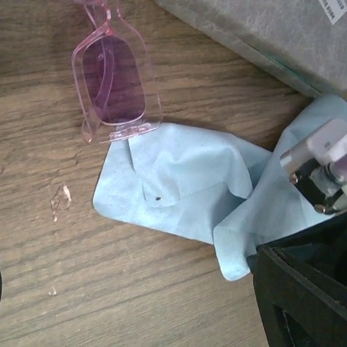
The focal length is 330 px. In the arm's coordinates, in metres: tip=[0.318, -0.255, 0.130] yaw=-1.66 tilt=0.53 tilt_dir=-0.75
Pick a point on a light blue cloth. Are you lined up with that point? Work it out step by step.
Light blue cloth: pixel (189, 183)
Spot straight below the gripper: (63, 199)
Gap right in the image ≈ 0.089 m
Gap up in the image ≈ 0.006 m
Image right, in the arm's axes = (cos(yaw), sin(yaw)) = (cos(-1.66), sin(-1.66)) = (-0.089, -0.996)
Image up, in the arm's axes = (-sin(yaw), cos(yaw)) = (0.996, -0.089)
Move = gap right × image right + gap up × image up = 0.089 × (-0.089, -0.996) + 0.006 × (0.996, -0.089) = (-0.002, -0.089) m
New position = tip + move = (0.318, -0.255) + (-0.002, -0.089) = (0.316, -0.344) m
Length of the move = √((-0.002)² + (-0.089)²) = 0.089 m
Lined up (within 0.02 m)? 0.089 ≥ 0.02, so no
